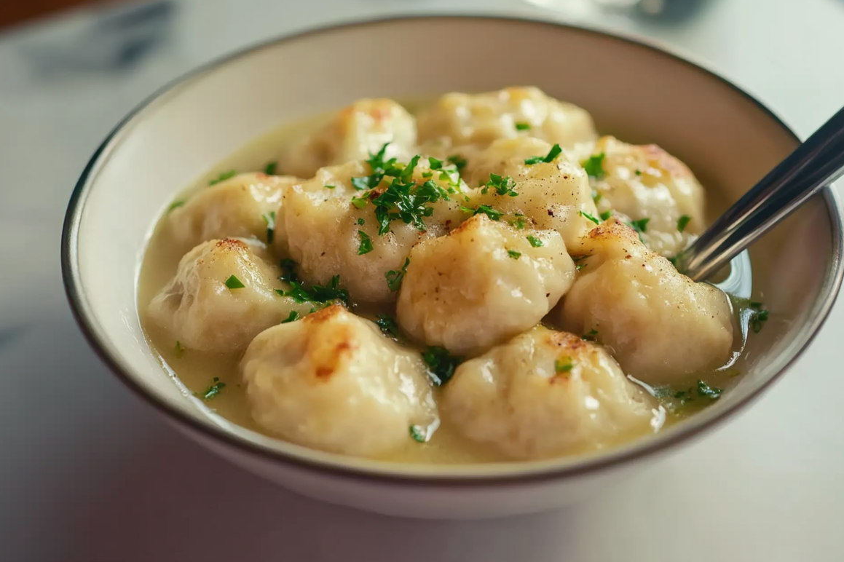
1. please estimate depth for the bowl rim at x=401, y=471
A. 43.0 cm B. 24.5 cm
B.
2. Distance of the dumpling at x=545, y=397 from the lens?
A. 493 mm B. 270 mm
B.
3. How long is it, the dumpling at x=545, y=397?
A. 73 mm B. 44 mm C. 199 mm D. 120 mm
B.
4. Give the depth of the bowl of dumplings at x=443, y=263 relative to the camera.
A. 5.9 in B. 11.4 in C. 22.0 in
B.
